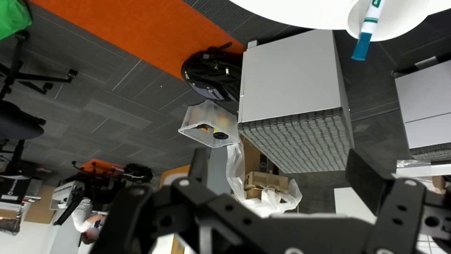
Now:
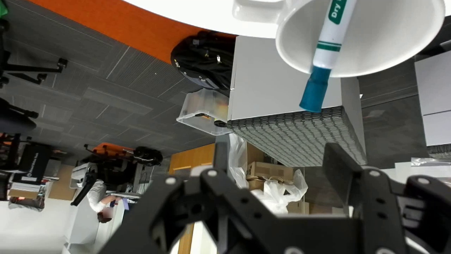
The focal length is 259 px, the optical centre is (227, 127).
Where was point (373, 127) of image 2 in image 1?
[359, 142]
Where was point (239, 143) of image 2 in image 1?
[236, 154]
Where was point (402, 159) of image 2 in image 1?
hidden
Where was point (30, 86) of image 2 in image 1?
[32, 97]
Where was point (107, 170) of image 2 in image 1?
[94, 188]
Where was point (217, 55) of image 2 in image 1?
[226, 68]
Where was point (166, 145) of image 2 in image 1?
[158, 162]
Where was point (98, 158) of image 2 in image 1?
[85, 177]
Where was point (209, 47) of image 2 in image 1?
[218, 61]
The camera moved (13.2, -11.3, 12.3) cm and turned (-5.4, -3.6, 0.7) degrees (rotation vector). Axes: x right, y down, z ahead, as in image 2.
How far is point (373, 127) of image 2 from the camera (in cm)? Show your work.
Match in image 1: (359, 142)
Lens distortion: small
Without the rotation = (359, 142) rotated by (5.4, 3.6, -0.7) degrees = (380, 116)
Parallax in y = 116 − 127 = -11 px
Pixels from centre = 116 − 127 = -11 px
Depth = (focal length × move down − pixels from centre × move ahead) ÷ parallax = (259 × (-11.3) − (-11) × 12.3) ÷ (-11) = (-2926.7 − (-135.3)) ÷ (-11) = -2791.4 ÷ (-11) = 253.8 cm
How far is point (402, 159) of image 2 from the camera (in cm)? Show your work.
Match in image 1: hidden, so can't triangulate
Estimated depth ≈ 332.5 cm
